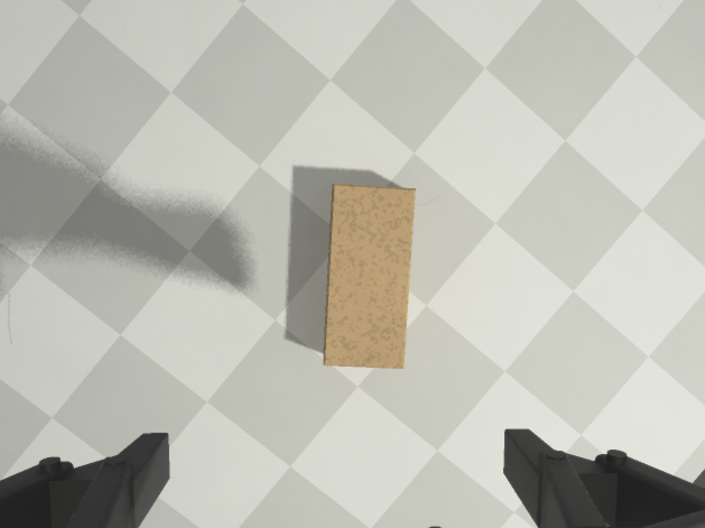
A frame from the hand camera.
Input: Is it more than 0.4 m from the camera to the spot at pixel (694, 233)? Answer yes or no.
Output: No.
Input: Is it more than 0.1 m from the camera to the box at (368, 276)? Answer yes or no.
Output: Yes.
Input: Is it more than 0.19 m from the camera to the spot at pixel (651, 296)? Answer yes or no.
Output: Yes.
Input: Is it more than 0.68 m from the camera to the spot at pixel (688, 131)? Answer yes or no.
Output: No.
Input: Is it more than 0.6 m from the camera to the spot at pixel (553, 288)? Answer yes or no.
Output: No.
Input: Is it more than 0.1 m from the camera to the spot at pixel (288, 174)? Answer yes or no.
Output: Yes.
